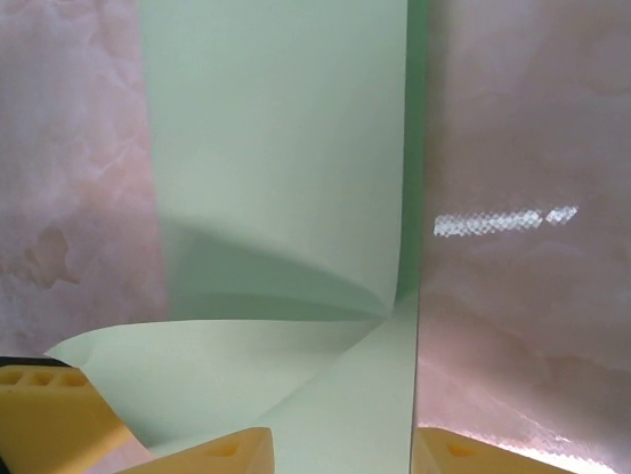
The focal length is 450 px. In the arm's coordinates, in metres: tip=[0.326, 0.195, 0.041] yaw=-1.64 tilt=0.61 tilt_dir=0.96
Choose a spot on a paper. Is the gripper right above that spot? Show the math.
Paper: pixel (278, 142)
Where the gripper would land: (405, 394)
Error right in the picture ≈ -0.039 m
Error up in the picture ≈ 0.068 m
Picture right, in the arm's axes = (cos(yaw), sin(yaw)) = (cos(-1.64), sin(-1.64)) = (-0.069, -0.998)
Picture up, in the arm's axes = (-sin(yaw), cos(yaw)) = (0.998, -0.069)
Move = error right × picture right + error up × picture up = -0.039 × (-0.069, -0.998) + 0.068 × (0.998, -0.069) = (0.071, 0.034) m
New position = tip + move = (0.326, 0.195) + (0.071, 0.034) = (0.397, 0.229) m
Length of the move = √(0.071² + 0.034²) = 0.079 m
Lined up (within 0.02 m)? 0.079 ≥ 0.02, so no
